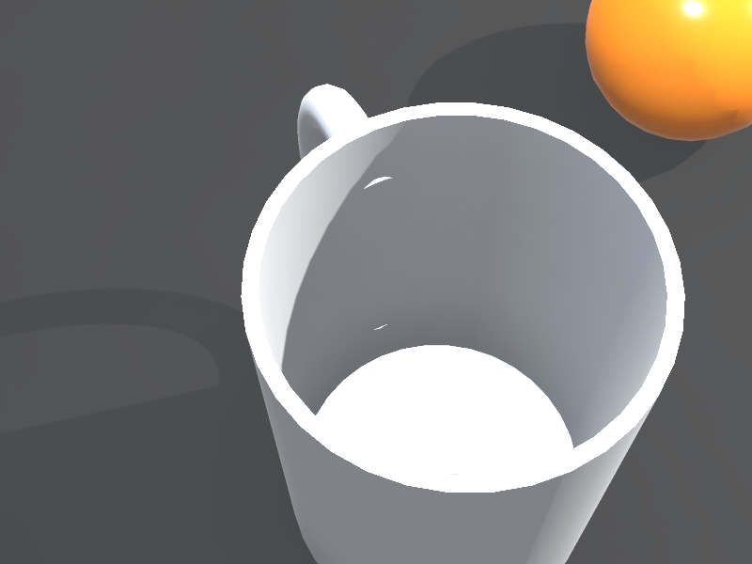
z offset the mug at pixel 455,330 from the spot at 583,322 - 0.04 meters.
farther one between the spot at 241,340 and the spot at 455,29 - The spot at 455,29.
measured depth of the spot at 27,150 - 0.34 meters.
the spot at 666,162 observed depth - 0.34 meters.
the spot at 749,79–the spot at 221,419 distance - 0.17 meters.
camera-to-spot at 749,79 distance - 0.30 meters.
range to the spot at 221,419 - 0.30 meters.
